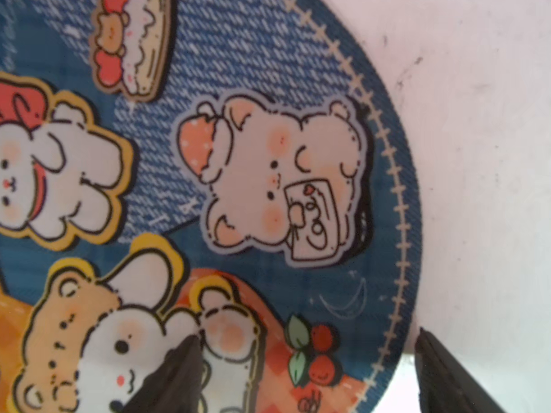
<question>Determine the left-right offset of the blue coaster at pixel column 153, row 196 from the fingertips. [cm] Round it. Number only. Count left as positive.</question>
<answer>+5</answer>
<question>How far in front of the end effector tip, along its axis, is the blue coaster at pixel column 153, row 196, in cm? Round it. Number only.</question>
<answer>2</answer>
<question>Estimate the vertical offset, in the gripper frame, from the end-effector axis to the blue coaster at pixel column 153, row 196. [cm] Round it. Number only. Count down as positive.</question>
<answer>-4</answer>
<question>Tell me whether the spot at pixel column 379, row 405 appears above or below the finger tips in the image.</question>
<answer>below</answer>
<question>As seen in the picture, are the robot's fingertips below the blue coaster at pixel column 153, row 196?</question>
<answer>yes</answer>
